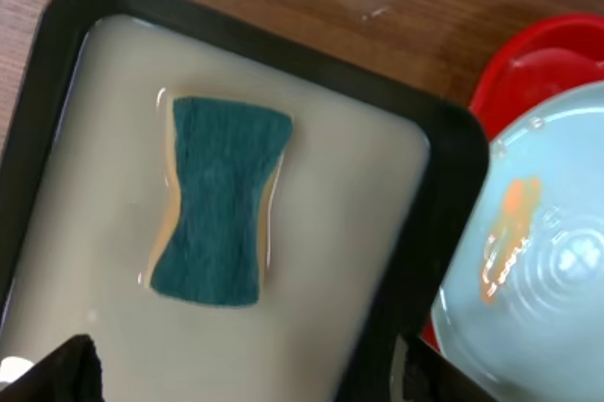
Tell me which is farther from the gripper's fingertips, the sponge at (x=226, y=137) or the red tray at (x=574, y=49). red tray
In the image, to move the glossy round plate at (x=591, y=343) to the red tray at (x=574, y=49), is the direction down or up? up
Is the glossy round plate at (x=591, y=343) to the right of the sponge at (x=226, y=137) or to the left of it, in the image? right
